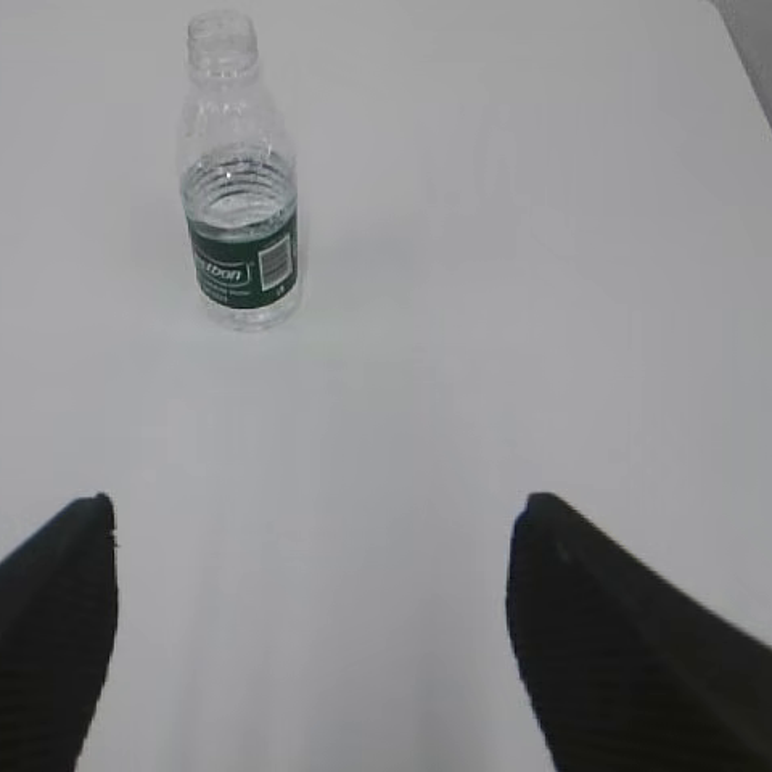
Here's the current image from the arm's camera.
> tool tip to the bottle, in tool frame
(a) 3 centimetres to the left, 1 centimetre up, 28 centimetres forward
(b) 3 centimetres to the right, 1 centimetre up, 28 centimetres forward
a
